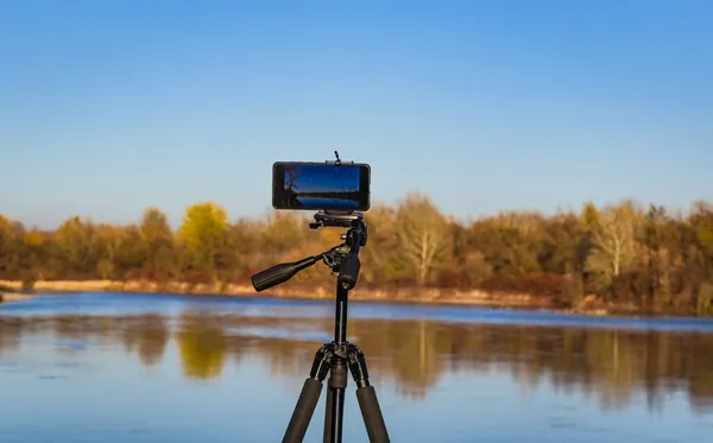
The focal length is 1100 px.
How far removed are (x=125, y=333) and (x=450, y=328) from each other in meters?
5.65

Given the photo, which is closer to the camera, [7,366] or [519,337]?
[7,366]

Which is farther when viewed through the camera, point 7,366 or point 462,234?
point 462,234

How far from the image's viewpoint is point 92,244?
40812 millimetres

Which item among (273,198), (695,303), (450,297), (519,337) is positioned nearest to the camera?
(273,198)

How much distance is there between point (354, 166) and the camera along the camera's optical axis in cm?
296

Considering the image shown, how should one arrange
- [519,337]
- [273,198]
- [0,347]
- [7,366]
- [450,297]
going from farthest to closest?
[450,297]
[519,337]
[0,347]
[7,366]
[273,198]

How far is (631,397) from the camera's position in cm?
872

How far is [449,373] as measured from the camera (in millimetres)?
10148

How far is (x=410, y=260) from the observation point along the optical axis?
36125mm

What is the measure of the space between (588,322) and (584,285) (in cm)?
1021

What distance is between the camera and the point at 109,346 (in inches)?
477

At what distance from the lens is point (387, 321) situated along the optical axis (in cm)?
1975

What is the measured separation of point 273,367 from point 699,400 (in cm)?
377

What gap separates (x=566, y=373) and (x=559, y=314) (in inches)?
591

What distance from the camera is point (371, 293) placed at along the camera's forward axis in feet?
110

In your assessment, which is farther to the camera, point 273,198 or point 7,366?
point 7,366

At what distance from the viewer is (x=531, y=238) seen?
36.9 m

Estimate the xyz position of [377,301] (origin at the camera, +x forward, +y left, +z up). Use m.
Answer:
(32.75, -0.62, -2.37)

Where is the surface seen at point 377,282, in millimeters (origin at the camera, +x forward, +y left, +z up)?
(35812, -676, -1971)

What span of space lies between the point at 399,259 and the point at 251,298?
5896 mm

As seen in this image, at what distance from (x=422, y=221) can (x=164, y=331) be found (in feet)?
77.7

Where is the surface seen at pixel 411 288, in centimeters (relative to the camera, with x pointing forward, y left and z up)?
(3441, -173, -208)
